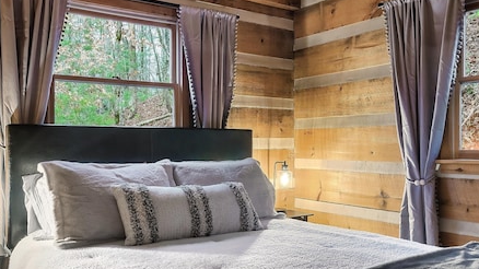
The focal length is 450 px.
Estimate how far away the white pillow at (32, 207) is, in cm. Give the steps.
Endpoints: (31, 174), (36, 231)
Real size ≈ 32.5 cm
Apparent size = √((36 - 31)² + (231 - 174)²) = 57 px
Distance from the camera = focal length · real size / apparent size = 450 · 32.5 / 57 = 256.6 cm
